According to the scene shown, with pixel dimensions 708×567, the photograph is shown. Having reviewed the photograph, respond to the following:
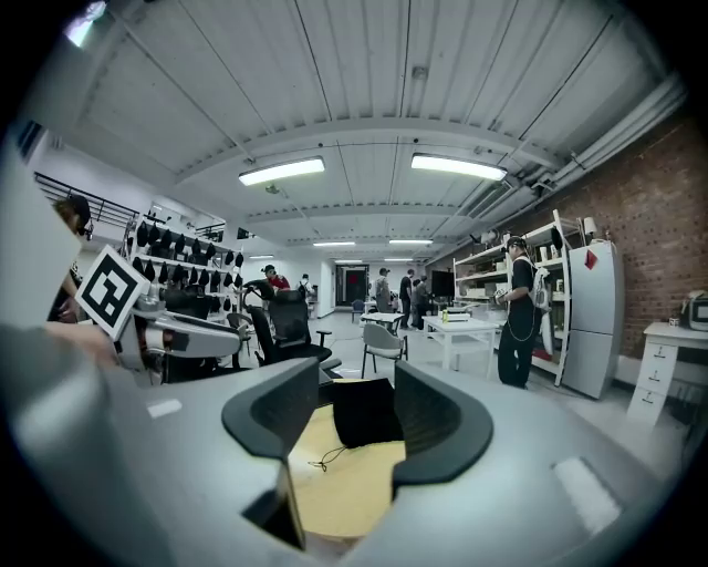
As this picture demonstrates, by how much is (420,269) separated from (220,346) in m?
4.863

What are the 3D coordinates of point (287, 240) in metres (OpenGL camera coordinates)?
(-2.061, 1.103, -4.556)

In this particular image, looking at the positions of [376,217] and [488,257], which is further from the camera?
[376,217]

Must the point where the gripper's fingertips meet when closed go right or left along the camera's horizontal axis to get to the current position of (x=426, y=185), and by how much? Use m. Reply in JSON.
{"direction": "right", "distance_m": 1.141}

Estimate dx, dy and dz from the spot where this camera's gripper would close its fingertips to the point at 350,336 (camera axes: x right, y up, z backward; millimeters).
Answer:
(-189, -1333, -3812)

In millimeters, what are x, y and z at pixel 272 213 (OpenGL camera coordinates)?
(-1956, 1504, -3432)

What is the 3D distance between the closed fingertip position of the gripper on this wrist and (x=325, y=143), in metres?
2.343

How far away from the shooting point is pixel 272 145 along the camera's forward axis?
4.692 ft

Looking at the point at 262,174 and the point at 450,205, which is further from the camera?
the point at 450,205

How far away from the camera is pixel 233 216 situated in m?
3.097

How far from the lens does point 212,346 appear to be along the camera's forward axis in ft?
0.460

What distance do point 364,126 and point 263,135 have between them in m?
1.180

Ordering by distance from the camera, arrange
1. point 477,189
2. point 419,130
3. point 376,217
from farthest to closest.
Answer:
1. point 376,217
2. point 477,189
3. point 419,130

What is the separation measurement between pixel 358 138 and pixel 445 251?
3813mm

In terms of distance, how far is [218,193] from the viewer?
7.851 ft

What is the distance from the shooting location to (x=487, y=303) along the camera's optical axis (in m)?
2.656

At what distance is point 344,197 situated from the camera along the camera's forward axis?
9.765 feet

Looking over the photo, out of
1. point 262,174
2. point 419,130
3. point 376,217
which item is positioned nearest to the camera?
point 419,130

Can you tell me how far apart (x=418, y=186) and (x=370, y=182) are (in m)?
0.823

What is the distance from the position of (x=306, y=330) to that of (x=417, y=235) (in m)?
3.802

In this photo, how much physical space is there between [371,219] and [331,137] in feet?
7.994

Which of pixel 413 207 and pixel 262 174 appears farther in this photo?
pixel 413 207

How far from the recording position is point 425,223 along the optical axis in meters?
3.835

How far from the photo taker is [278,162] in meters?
1.918

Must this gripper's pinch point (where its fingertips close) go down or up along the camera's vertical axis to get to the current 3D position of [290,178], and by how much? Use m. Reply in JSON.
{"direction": "up", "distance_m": 1.658}

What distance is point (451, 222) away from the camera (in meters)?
3.612

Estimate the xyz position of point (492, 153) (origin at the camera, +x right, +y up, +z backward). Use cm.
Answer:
(172.3, 160.8, -147.8)
